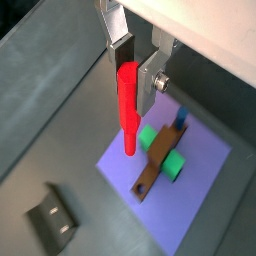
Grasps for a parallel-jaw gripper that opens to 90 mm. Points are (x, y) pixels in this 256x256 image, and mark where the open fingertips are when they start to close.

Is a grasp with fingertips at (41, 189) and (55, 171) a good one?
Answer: No

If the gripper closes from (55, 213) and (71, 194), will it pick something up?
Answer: Yes

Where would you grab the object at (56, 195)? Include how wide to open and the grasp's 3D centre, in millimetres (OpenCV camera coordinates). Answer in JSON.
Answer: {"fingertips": [[59, 213], [67, 195]], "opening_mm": 39, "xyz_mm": [-167, 155, 421]}

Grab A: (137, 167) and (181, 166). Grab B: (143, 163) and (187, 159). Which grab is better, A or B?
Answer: B

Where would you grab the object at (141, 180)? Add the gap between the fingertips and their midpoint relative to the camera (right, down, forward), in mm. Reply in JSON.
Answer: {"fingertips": [[142, 153], [162, 175]], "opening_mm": 53, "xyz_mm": [57, 57, 328]}

